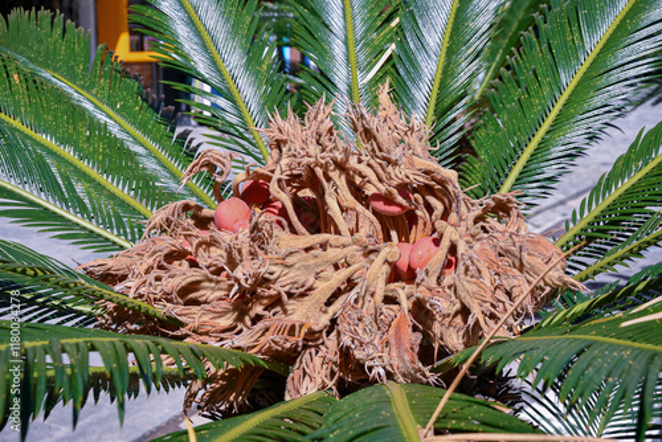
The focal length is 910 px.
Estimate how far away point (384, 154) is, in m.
0.678
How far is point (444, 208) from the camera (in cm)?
70.0
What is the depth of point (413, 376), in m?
0.644
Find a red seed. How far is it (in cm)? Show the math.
Location: (388, 203)
Endpoints: (368, 203), (411, 197)
Apparent size = √((411 - 368)² + (203 - 197)²) = 43 px
Actual size ≈ 3.2 cm
Depth = focal length · actual size / apparent size = 910 · 3.2 / 43 = 67.7 cm
